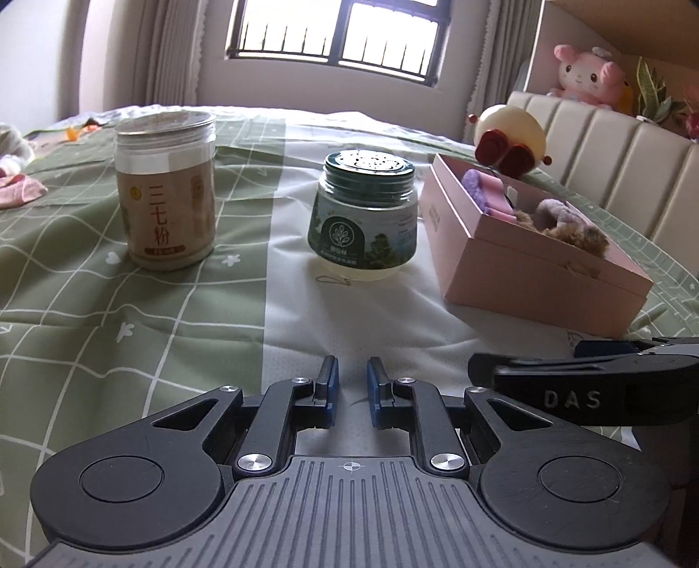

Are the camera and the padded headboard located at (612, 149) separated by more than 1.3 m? nope
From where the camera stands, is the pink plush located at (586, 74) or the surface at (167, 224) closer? Between the pink plush located at (586, 74) and the surface at (167, 224), the one more in the foreground is the surface at (167, 224).
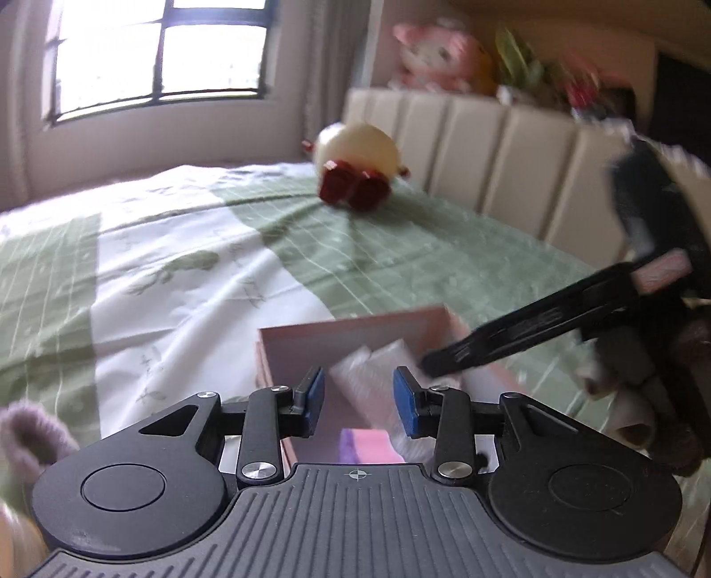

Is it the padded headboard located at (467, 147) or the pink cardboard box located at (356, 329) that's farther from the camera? Of the two, the padded headboard located at (467, 147) and the pink cardboard box located at (356, 329), the farther is the padded headboard.
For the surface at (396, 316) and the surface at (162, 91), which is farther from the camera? For the surface at (396, 316) versus the surface at (162, 91), the deeper object is the surface at (162, 91).
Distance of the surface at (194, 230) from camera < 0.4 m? nope
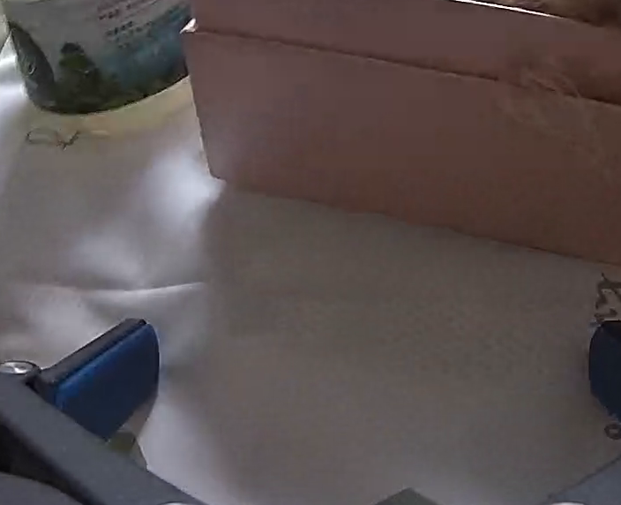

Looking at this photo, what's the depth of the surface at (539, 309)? The scene depth at the surface at (539, 309) is 0.152 m.
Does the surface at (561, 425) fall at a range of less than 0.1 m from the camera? nope
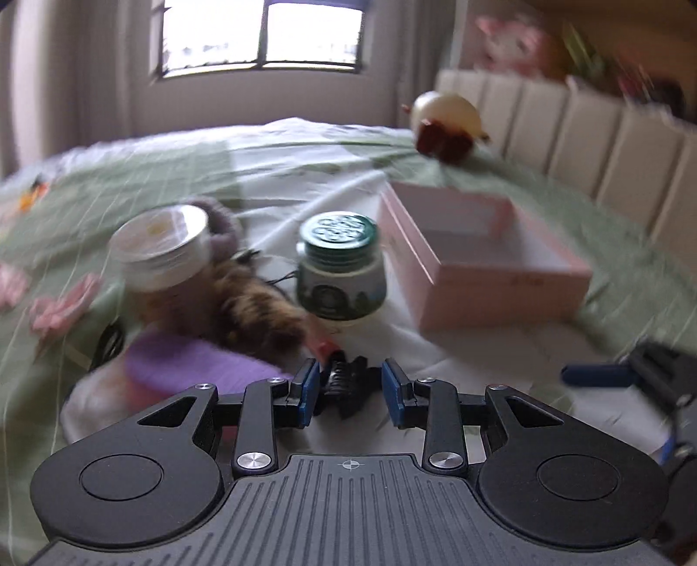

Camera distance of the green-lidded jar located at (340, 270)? The camera sees the green-lidded jar located at (340, 270) at a depth of 0.252 m.
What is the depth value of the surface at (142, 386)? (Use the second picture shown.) The surface at (142, 386) has a depth from the camera of 0.262 m.
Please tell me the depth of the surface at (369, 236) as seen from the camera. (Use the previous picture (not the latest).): Measured from the camera, the surface at (369, 236) is 0.173 m away.
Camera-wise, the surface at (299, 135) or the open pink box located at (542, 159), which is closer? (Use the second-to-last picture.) Comparing how far the surface at (299, 135) and the open pink box located at (542, 159) are from the camera, the nearer is the open pink box located at (542, 159).
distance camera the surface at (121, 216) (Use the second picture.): Measured from the camera, the surface at (121, 216) is 0.608 m away.
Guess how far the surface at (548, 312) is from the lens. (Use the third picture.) Looking through the camera, the surface at (548, 312) is about 0.151 m away.
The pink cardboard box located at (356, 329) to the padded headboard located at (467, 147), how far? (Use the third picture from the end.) The distance from the pink cardboard box located at (356, 329) to the padded headboard located at (467, 147) is 0.681 m.
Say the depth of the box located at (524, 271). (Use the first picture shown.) Relative to the camera, the box located at (524, 271) sits at a depth of 0.201 m.
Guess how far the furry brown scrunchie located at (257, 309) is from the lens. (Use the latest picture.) The distance from the camera to the furry brown scrunchie located at (257, 309) is 0.243 m.
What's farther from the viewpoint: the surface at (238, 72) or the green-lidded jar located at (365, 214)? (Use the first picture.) Of the two, the surface at (238, 72) and the green-lidded jar located at (365, 214), the farther is the surface at (238, 72).
